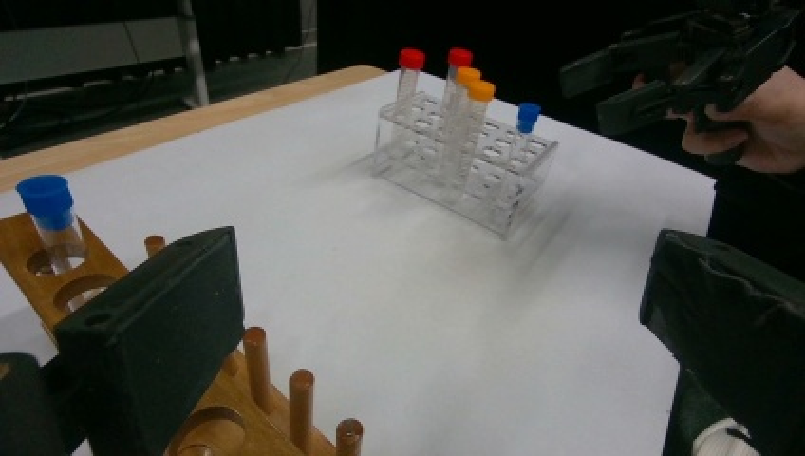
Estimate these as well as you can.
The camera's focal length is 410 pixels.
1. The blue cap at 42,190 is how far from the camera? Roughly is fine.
about 17 cm
